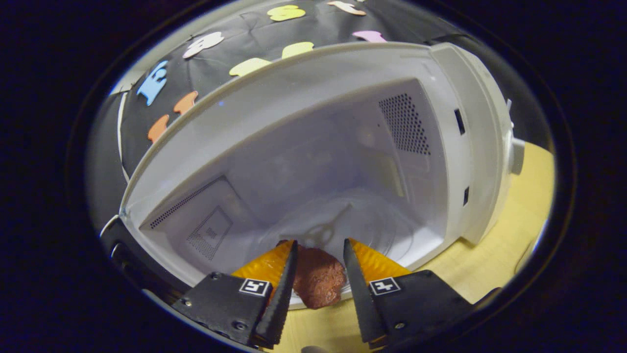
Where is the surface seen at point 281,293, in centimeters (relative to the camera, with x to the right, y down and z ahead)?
(-1.7, 6.7, 6.0)

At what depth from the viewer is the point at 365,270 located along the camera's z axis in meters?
0.079

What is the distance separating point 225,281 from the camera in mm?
54

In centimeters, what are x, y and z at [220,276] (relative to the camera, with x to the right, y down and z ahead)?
(-5.1, 5.9, 5.8)

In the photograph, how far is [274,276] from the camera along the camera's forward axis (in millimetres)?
76

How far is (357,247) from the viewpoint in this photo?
0.389 ft

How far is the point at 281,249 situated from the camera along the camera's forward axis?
0.122 meters

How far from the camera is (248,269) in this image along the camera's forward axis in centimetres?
8.0

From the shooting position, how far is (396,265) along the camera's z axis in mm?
79

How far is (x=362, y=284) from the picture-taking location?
0.066 meters

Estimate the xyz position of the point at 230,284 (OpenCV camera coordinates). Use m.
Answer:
(-0.042, 0.058, 0.053)

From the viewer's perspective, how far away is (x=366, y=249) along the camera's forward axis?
0.364ft
